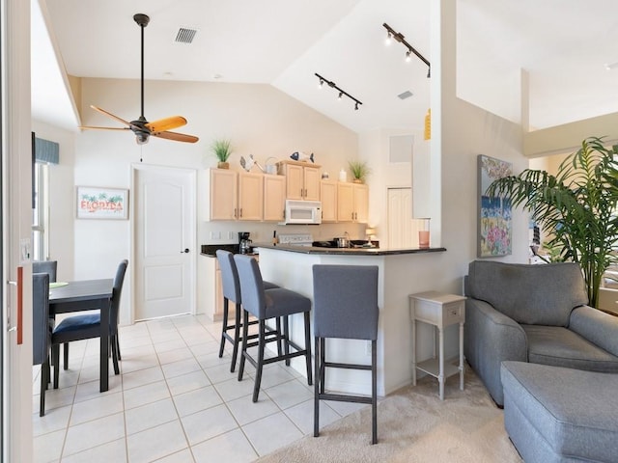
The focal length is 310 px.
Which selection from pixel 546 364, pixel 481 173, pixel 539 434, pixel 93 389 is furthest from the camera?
pixel 481 173

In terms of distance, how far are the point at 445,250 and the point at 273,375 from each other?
1.90 m

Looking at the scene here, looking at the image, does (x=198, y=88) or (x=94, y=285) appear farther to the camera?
(x=198, y=88)

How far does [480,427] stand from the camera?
2.00m

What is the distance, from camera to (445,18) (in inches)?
113

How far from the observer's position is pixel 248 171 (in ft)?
16.3

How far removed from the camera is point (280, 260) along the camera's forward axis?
314cm

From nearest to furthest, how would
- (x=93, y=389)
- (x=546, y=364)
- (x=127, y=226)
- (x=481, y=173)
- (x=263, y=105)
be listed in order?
(x=546, y=364), (x=93, y=389), (x=481, y=173), (x=127, y=226), (x=263, y=105)

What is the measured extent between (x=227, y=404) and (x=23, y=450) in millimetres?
1396

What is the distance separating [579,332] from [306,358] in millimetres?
2154

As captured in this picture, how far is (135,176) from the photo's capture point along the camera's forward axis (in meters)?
4.32

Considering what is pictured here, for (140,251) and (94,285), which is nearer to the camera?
(94,285)

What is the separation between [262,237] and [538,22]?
4354 mm

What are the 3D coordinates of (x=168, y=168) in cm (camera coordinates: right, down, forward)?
(-203, -91, 449)

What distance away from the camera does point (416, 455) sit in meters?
1.76

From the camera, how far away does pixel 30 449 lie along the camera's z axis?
1116 mm

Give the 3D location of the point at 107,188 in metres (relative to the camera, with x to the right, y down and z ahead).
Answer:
(-2.64, -0.56, 4.09)

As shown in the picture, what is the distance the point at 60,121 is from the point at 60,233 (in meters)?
1.34

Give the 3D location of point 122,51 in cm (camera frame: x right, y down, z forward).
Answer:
(-206, -198, 343)

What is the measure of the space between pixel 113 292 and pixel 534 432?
3017 mm

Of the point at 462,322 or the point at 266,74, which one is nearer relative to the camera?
the point at 462,322

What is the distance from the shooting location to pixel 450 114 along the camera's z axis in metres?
2.94

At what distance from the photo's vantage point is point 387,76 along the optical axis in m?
4.54
